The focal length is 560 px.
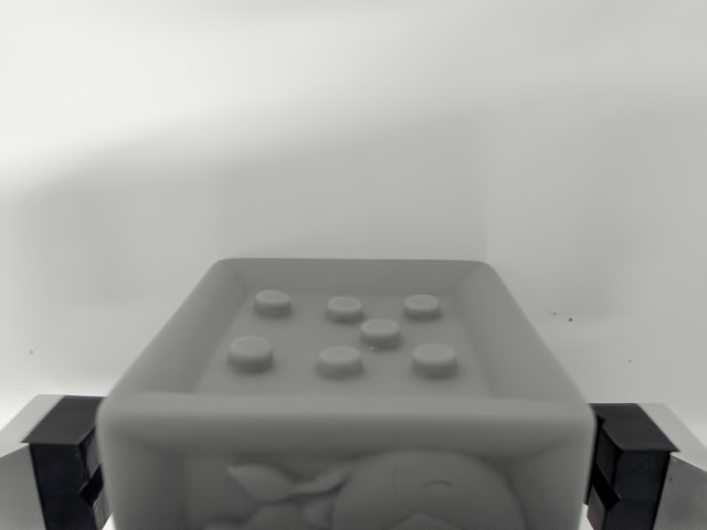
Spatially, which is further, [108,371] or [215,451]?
[108,371]

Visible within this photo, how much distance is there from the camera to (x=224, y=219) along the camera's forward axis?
10.9 centimetres

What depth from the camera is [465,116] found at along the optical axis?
0.103 m

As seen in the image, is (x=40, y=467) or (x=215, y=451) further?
(x=40, y=467)

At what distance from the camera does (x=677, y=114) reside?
10.3 centimetres

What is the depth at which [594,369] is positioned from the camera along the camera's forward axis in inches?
4.65

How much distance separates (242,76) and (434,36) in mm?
35

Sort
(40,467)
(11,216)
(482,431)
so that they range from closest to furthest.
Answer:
(482,431), (40,467), (11,216)

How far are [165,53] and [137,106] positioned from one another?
1.1cm

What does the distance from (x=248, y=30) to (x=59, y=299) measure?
65 millimetres

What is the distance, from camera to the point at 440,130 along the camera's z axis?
0.341ft

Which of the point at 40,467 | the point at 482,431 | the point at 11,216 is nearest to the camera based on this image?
the point at 482,431

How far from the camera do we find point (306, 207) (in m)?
0.108

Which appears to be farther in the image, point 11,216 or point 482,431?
point 11,216

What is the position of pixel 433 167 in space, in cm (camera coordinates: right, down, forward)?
(1.3, -1.9, 10.6)

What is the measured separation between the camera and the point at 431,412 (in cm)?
6.3

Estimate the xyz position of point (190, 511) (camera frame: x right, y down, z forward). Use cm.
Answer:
(-2.1, 3.0, 6.8)

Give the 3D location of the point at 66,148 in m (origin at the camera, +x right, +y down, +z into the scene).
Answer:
(-0.055, -0.022, 0.105)

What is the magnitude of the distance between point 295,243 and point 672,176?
2.86 inches

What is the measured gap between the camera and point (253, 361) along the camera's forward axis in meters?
0.074

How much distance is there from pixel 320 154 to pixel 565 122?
1.78 inches

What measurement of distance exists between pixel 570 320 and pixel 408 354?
0.050 metres

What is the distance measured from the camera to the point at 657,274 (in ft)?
0.367
